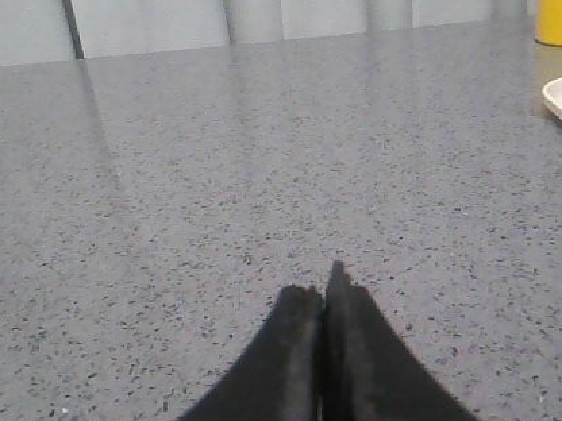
whats closer to the camera the surface at (384,230) or the surface at (106,404) The surface at (106,404).
From the camera's viewpoint, is the surface at (10,294) closer in than the surface at (388,315)? No.
Assess if the surface at (381,141) is at a larger distance from the camera than the surface at (414,38). No.
I want to know how far the surface at (10,242) is from the camera. A rough figure will do. Write numbers in words. Three hundred forty-seven millimetres.
Please estimate how far the surface at (106,404) lies from the surface at (388,315). A rough figure will do. Write numbers in words. One hundred four millimetres.
Give an estimate of the distance between the surface at (384,230) and the surface at (414,38). A rough figure will do. Write numbers in words. Three hundred ninety-one millimetres.
